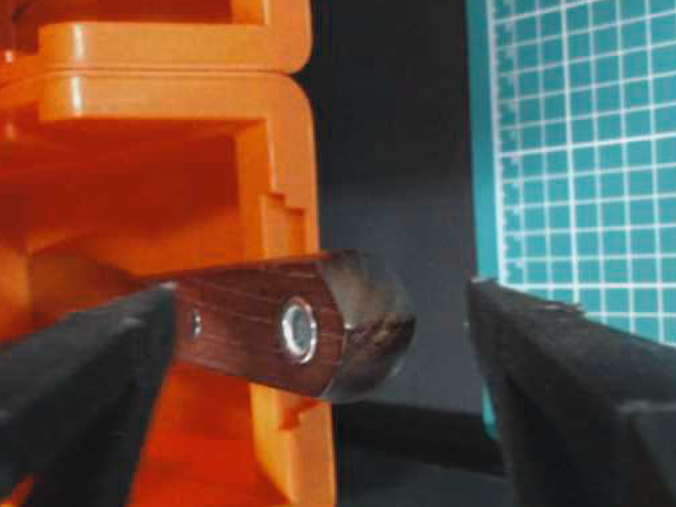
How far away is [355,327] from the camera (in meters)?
0.158

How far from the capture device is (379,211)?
36.7cm

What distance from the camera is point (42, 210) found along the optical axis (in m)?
0.289

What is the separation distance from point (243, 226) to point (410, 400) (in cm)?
18.1

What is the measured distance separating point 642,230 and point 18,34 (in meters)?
0.231

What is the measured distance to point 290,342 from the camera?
166 mm

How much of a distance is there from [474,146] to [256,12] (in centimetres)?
16.1

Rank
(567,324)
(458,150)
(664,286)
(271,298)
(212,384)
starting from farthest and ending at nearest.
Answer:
(458,150), (664,286), (212,384), (271,298), (567,324)

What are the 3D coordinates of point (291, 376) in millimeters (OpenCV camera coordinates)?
(-9, 24, 167)

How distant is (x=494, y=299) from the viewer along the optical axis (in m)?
0.140

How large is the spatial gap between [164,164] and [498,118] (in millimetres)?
140

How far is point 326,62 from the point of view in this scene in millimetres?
385

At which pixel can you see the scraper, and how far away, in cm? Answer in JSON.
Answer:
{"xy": [294, 322], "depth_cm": 16.5}

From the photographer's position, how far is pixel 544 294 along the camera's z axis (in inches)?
12.45

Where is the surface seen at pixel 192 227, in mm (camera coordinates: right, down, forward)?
(-43, -8, 251)

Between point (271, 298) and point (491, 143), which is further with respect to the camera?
point (491, 143)

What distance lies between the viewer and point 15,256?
294 mm

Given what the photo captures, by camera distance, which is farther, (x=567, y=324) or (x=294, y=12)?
(x=294, y=12)
